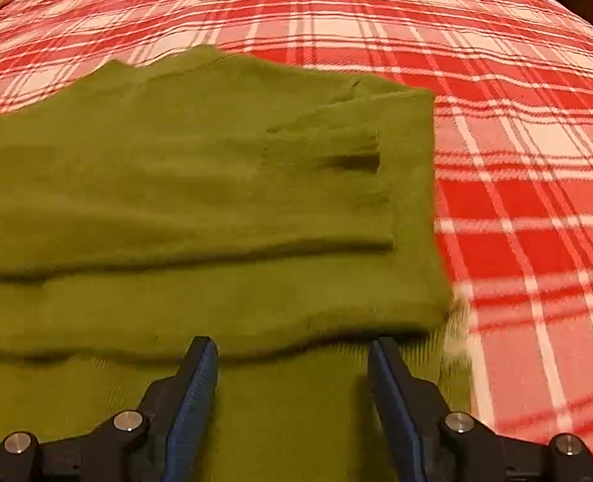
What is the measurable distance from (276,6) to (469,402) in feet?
1.383

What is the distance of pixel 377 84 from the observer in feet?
0.811

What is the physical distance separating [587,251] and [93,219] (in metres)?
0.268

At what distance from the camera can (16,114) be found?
282 millimetres

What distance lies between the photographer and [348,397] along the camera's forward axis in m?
0.130

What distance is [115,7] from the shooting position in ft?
1.524

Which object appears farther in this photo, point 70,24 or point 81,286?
point 70,24

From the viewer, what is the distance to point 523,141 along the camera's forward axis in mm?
240

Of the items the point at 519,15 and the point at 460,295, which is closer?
the point at 460,295

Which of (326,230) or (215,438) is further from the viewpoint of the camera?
(326,230)

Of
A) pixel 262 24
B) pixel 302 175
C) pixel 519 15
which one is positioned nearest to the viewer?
pixel 302 175

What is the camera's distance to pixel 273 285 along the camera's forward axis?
0.156 metres

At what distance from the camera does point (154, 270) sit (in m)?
0.162

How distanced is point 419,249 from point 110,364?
5.34 inches

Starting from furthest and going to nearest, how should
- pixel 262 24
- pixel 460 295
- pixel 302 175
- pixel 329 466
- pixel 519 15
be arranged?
pixel 519 15 → pixel 262 24 → pixel 302 175 → pixel 460 295 → pixel 329 466

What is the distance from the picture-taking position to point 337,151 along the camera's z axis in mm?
192

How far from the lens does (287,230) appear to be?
0.561ft

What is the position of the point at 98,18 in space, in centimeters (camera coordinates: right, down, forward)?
(-28.4, -32.3, 43.9)

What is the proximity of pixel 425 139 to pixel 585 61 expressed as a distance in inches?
14.26

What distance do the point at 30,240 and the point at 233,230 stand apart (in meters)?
0.110

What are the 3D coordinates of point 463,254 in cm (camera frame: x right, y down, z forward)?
(8.3, 0.6, 17.9)

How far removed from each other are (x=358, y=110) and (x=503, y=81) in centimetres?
18.2

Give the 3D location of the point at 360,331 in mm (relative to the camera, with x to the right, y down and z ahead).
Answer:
(24, 34, 140)
